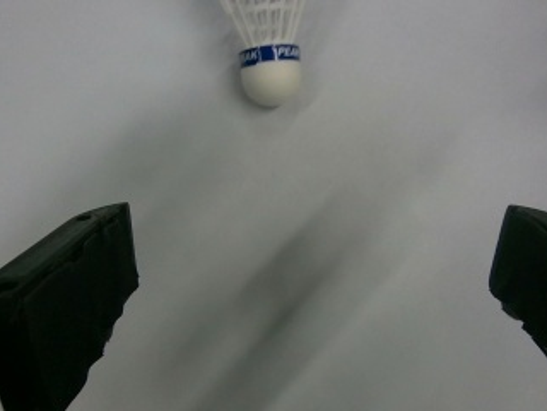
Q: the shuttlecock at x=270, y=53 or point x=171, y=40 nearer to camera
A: the shuttlecock at x=270, y=53
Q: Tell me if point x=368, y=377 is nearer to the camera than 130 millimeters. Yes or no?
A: no
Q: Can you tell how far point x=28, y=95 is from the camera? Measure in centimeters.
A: 17.1 centimeters
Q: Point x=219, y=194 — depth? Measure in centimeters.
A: 16.9 centimeters
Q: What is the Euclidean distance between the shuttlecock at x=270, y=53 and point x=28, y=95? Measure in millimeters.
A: 115 millimeters
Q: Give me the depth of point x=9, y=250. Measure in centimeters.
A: 16.7 centimeters
